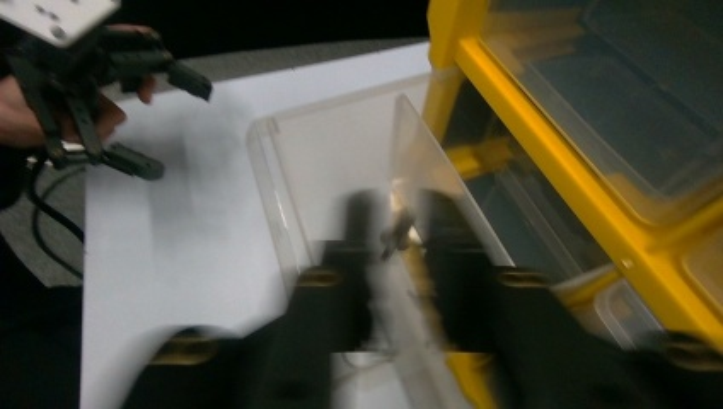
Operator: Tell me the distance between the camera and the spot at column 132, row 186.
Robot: around 384 mm
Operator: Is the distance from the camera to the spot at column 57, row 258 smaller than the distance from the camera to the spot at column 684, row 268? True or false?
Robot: false
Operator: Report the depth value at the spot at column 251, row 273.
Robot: around 336 mm
